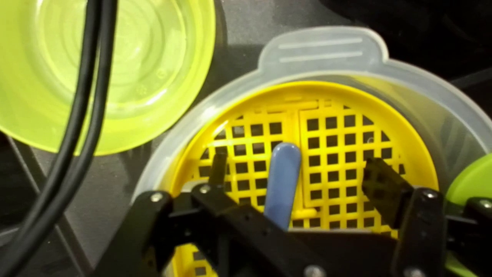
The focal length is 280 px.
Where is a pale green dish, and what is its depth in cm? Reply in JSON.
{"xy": [199, 72], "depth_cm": 13.6}
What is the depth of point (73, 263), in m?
0.198
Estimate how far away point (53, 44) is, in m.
0.168
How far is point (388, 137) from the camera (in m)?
0.167
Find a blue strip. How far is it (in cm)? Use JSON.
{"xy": [283, 184], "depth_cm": 16.1}
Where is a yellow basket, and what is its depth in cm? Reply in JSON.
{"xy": [307, 88], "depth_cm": 15.2}
